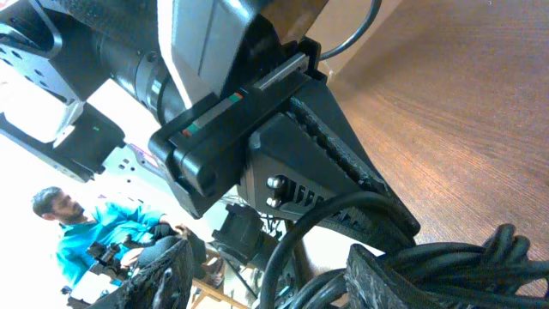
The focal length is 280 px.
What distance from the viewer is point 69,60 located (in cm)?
16.5

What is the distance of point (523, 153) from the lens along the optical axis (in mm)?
309

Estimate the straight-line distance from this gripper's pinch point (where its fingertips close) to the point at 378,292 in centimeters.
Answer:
3.8

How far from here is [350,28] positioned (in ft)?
2.823

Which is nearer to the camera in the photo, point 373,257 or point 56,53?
point 373,257

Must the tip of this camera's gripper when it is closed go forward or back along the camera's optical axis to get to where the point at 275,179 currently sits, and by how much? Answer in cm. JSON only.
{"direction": "forward", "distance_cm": 2.7}

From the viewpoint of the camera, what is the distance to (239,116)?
11.4cm

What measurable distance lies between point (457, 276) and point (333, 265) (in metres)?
0.350

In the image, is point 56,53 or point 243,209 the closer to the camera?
point 56,53

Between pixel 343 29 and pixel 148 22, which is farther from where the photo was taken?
pixel 343 29

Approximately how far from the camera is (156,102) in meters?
0.145

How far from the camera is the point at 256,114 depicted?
0.115 m

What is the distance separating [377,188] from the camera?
0.115 metres

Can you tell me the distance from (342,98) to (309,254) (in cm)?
45.9

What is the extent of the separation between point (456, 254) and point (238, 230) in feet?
1.190

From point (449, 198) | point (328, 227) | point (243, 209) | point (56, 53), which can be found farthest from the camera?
point (243, 209)

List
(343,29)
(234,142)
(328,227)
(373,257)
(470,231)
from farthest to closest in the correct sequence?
1. (343,29)
2. (470,231)
3. (328,227)
4. (234,142)
5. (373,257)

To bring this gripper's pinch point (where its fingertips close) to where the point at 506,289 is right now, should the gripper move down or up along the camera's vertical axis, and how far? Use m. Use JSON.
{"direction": "down", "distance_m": 0.020}

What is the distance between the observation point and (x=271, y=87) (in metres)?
0.124

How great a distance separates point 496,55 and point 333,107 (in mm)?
459

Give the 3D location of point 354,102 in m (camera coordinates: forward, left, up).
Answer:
(0.709, -0.210, 0.130)

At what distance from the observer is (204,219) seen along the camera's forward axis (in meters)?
0.425

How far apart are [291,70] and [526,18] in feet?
1.661

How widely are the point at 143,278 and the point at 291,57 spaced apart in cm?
11.9

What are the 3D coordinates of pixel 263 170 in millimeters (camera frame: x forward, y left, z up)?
(118, 4, -7)

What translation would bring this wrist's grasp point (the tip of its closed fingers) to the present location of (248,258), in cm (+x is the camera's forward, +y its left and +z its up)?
(35.5, 3.8, -13.5)

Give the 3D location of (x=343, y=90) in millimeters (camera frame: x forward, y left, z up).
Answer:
(807, -207, 183)
